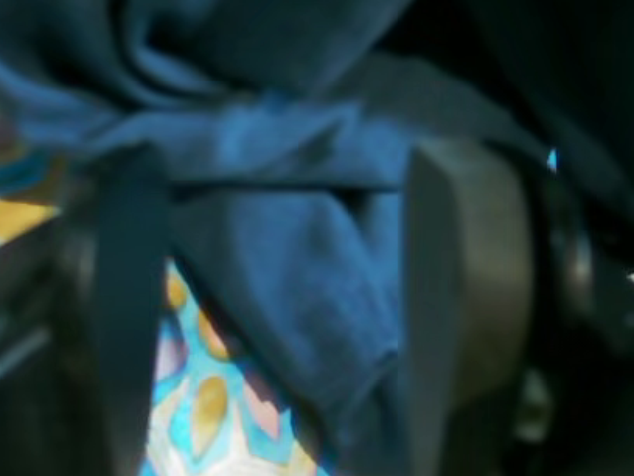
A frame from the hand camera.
How far apart are pixel (600, 461) and pixel (552, 235) in real space, point to point (cm)? Round it. Leave out the unit.
2
How far apart are pixel (330, 213) and pixel (75, 265) in real space, point to point (cm)? Round it. Leave out the unit.
10
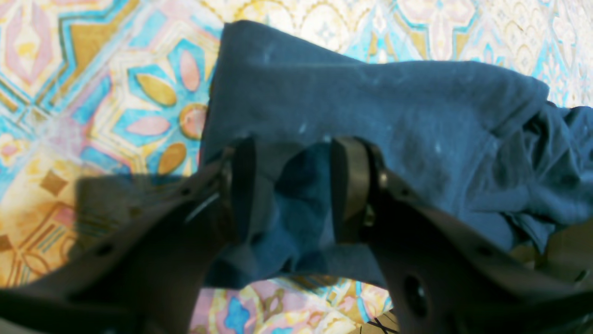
How far apart are pixel (178, 103) and the t-shirt @ (370, 102) in real space, point to point (cm)? Round it. Leave out the unit.
10
How far apart are pixel (34, 125) and pixel (529, 226) in real space, point to point (cm)? Round it. Leave out the unit.
34
